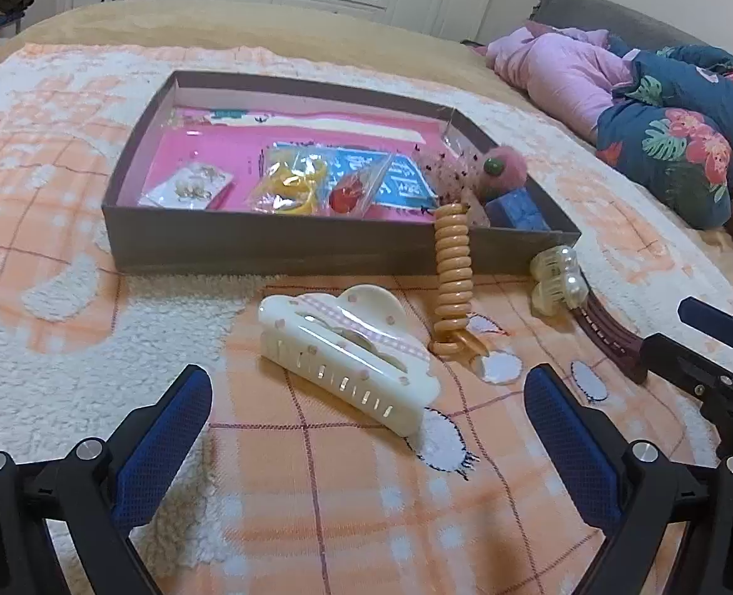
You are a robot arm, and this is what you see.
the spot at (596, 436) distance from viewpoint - 0.07 m
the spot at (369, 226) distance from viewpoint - 0.18 m
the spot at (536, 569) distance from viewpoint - 0.11 m
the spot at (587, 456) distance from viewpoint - 0.07 m
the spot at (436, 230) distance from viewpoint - 0.19 m
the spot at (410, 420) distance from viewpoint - 0.14 m
